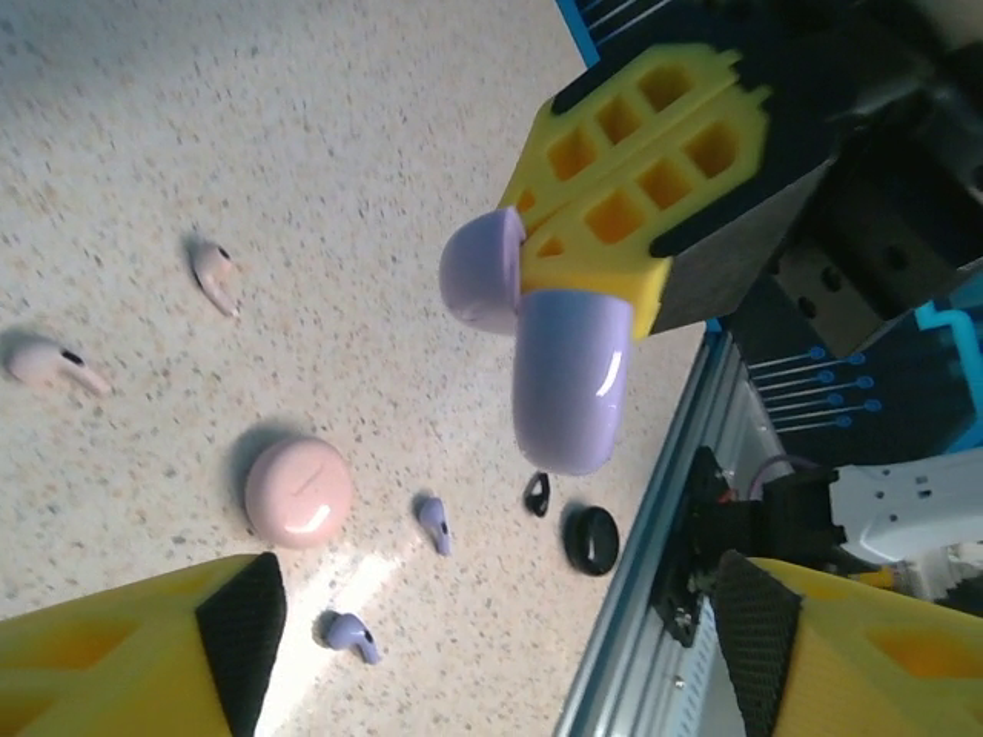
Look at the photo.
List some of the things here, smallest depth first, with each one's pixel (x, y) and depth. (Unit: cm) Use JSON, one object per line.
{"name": "pink earbud", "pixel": [37, 361], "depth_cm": 20.2}
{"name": "pink earbud", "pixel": [211, 263], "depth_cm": 25.5}
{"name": "pink earbud case", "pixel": [300, 490], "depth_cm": 25.5}
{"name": "lavender earbud", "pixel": [346, 631], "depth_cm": 26.9}
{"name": "lavender earbud", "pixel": [432, 516], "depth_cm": 32.6}
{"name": "black earbud", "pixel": [536, 499], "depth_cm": 40.0}

